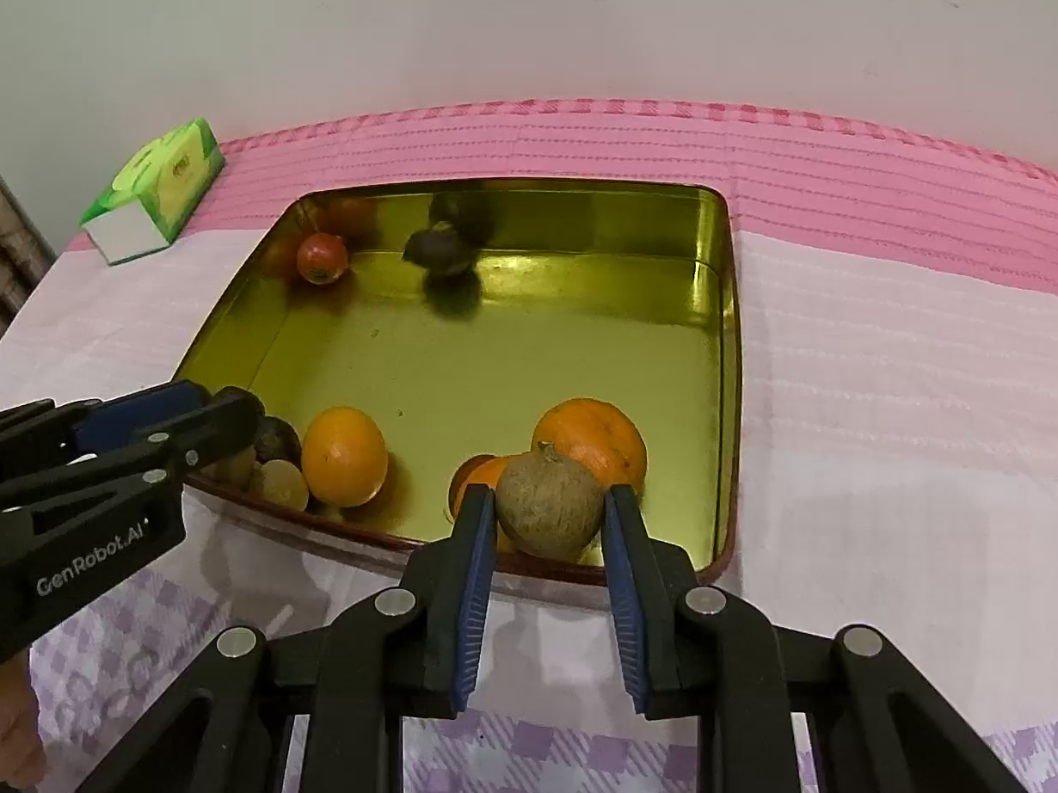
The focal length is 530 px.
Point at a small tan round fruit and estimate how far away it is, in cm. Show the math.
Location: (547, 496)
Opposite edges: (501, 476), (595, 533)
Size in pixels = √((595 − 501)² + (533 − 476)²) = 110 px
Physical size ≈ 2.4 cm
Distance from the camera = focal length × physical size ÷ size in pixels = 530 × 2.4 ÷ 110 = 11.6 cm
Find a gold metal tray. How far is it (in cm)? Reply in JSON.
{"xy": [604, 287], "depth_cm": 26.0}
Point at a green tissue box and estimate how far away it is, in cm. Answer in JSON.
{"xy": [150, 198], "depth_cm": 33.7}
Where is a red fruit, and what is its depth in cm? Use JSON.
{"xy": [322, 255], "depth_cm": 27.6}
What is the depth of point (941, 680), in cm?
12.6
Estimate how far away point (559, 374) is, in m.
0.23
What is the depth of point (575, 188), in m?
0.24
